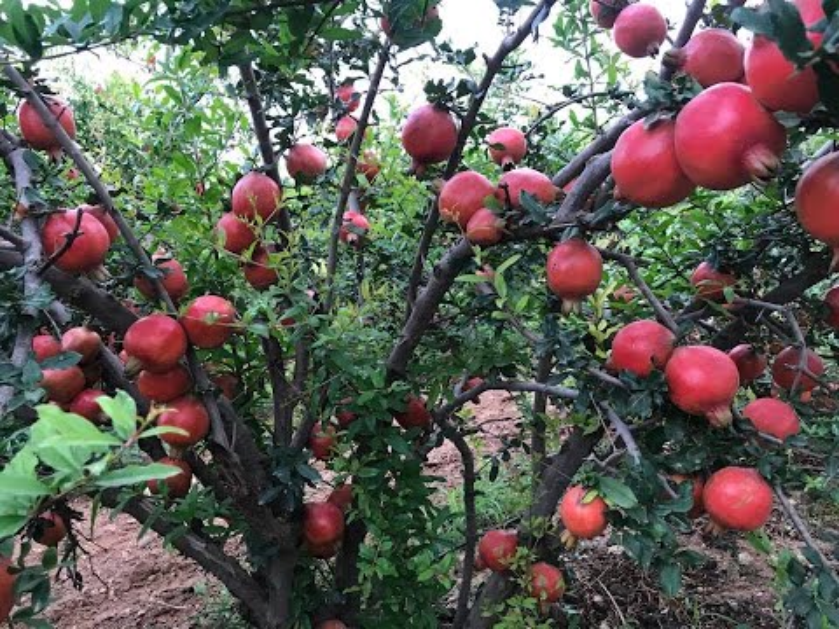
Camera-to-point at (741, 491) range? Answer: About 123.1 cm.
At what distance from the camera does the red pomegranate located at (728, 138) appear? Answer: About 92.1 cm.
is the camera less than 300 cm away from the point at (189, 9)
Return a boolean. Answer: True
